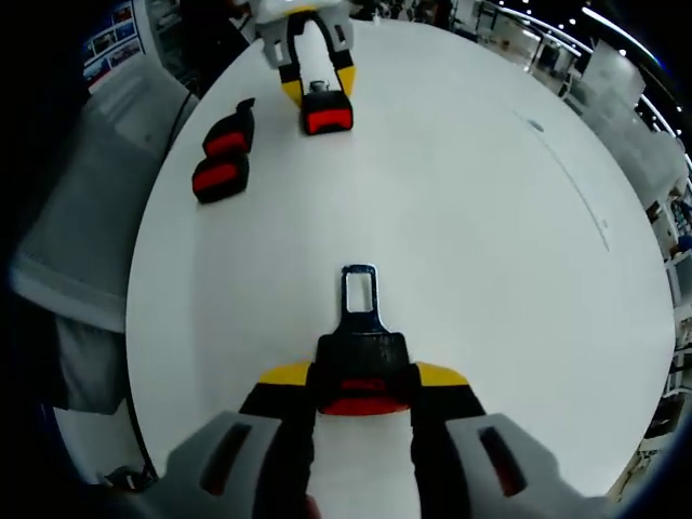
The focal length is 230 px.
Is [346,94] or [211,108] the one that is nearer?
[346,94]

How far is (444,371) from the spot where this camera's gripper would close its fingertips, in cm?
5.3

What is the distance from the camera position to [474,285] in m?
0.149

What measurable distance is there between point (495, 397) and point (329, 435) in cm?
11.6

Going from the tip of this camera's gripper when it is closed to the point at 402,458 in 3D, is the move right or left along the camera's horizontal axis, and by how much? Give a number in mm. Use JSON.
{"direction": "right", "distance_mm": 28}

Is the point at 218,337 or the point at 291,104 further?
the point at 291,104

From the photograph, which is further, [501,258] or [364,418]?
[501,258]

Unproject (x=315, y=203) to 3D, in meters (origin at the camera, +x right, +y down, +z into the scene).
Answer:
(-0.030, -0.048, 0.175)

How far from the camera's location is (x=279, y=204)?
0.574 ft

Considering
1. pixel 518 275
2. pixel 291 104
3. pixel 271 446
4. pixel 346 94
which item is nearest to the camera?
pixel 271 446

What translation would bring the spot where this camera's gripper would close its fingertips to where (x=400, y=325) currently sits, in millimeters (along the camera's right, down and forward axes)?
(26, -23, 14)

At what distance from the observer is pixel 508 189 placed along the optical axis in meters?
0.186

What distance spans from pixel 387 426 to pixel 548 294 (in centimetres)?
16.9

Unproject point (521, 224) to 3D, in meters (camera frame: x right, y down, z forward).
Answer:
(0.158, -0.038, 0.170)

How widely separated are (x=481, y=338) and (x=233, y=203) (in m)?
0.225

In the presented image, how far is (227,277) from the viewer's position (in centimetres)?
15.2

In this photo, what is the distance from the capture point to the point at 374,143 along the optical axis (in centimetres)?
20.4

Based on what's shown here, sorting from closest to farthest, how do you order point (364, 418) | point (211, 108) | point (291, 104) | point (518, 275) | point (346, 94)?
1. point (364, 418)
2. point (518, 275)
3. point (346, 94)
4. point (291, 104)
5. point (211, 108)

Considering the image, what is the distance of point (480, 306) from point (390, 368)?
0.084 metres

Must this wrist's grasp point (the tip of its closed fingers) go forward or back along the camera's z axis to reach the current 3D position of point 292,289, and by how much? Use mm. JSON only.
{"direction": "forward", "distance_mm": 24}

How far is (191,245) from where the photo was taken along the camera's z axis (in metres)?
0.162

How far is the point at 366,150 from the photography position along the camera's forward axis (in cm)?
19.9

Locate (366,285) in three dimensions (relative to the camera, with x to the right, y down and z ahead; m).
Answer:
(0.008, 0.014, 0.150)

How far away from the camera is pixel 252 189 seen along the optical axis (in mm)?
182

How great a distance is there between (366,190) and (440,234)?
0.069 m

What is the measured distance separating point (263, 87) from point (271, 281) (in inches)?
13.78

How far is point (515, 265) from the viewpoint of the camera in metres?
0.155
